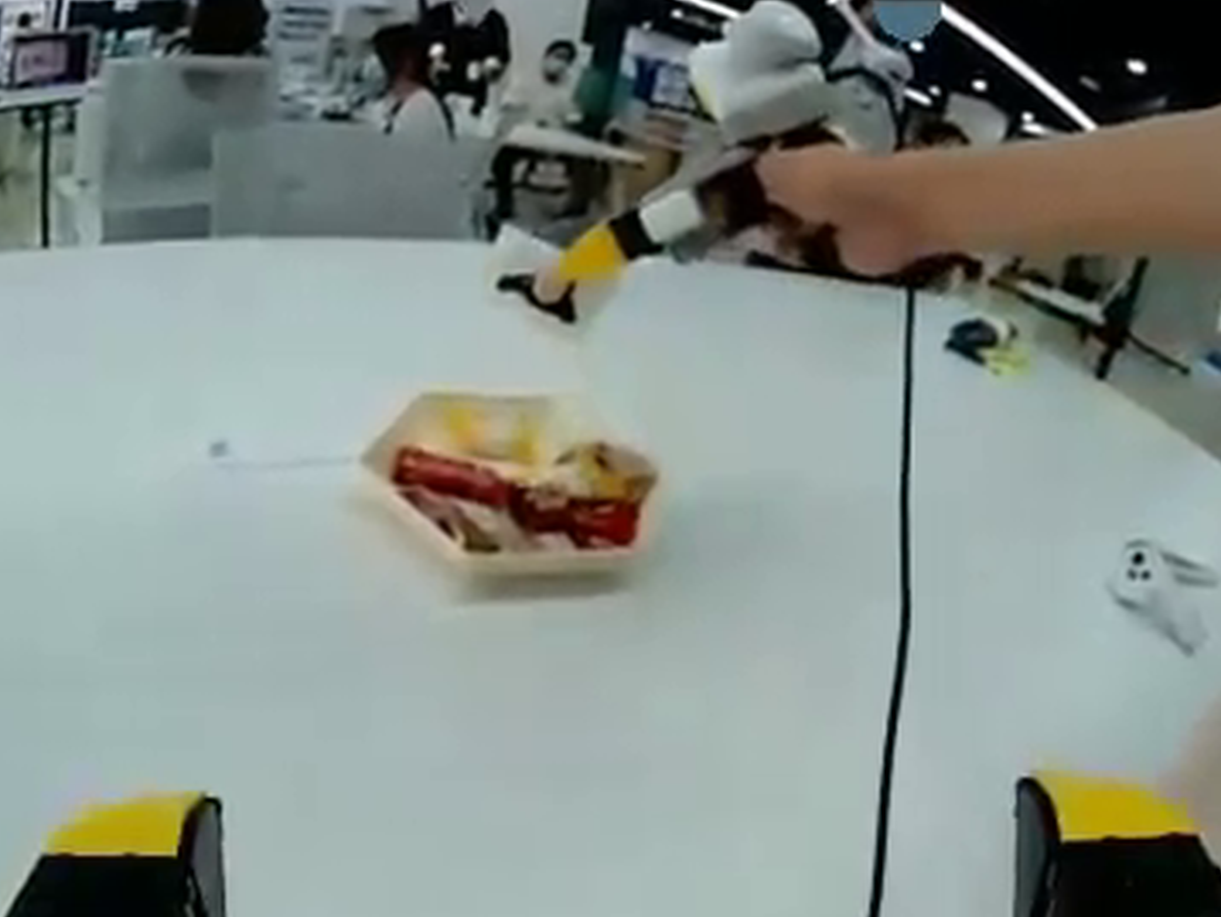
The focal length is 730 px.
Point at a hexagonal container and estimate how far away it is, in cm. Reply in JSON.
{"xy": [499, 434], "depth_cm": 55.6}
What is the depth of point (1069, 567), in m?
0.629
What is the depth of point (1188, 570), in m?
0.678
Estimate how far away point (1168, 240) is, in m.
0.258
